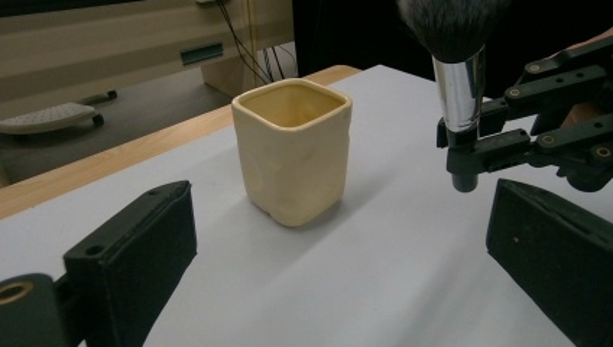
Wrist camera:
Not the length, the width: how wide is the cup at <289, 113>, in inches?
3.8

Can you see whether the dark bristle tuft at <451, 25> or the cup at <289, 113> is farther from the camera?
cup

